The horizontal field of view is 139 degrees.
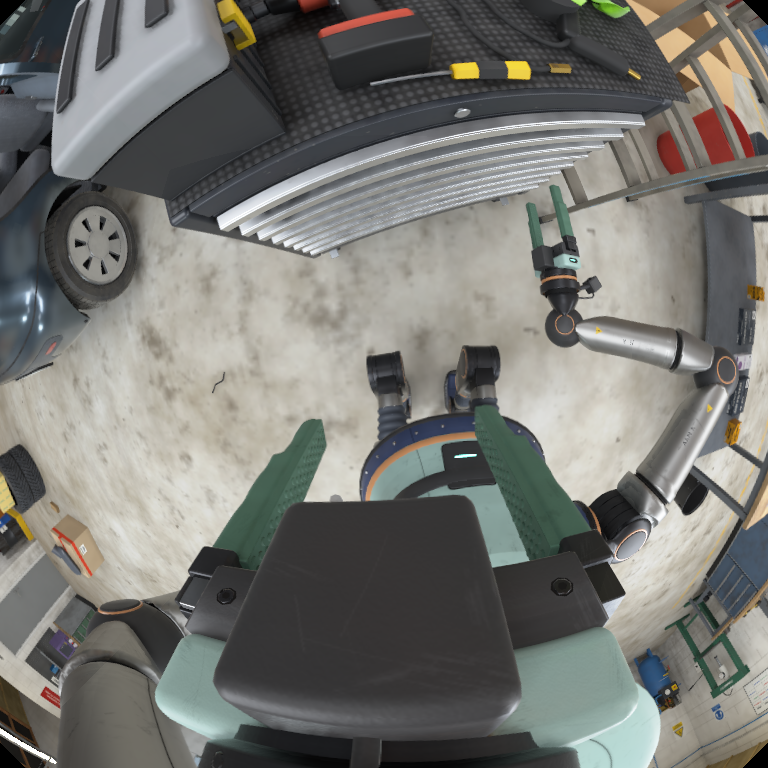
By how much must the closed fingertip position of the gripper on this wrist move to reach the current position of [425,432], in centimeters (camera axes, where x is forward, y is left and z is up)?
(38.0, -6.5, -6.2)

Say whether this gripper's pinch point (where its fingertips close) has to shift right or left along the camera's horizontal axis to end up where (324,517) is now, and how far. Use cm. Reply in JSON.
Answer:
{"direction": "left", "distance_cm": 1.7}

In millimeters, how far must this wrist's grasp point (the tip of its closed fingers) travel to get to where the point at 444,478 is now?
313

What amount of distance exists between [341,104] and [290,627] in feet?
1.429

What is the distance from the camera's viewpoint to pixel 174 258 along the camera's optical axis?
121.6cm

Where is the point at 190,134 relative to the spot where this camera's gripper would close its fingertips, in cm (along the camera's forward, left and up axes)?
(3.5, 19.9, 26.9)

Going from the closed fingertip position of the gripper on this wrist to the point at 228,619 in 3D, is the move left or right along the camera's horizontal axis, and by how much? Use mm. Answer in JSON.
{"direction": "left", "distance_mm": 38}

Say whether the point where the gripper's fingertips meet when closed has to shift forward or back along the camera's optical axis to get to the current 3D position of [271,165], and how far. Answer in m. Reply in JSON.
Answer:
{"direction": "forward", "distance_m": 0.136}

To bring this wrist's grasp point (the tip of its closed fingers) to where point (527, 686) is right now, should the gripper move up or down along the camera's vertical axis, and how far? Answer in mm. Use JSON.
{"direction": "down", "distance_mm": 22}

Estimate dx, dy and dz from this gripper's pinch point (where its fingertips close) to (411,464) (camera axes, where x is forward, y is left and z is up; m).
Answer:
(0.343, -0.037, -0.110)

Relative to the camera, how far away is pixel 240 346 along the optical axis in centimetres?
133.9

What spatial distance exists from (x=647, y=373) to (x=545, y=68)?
1.634m

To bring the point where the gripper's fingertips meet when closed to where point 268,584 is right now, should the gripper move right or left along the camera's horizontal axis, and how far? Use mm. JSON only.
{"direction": "left", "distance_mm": 22}

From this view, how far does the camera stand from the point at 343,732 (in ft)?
0.059

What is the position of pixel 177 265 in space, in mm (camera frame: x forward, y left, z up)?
(1227, 994, 570)

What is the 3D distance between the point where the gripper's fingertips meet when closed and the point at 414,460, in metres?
0.362

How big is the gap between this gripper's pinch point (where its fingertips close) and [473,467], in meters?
0.330

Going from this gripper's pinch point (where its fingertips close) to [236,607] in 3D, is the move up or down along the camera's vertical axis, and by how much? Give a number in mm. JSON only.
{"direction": "down", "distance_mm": 22}

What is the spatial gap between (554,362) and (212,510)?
6.824ft

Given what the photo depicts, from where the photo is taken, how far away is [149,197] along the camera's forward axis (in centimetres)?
111.2
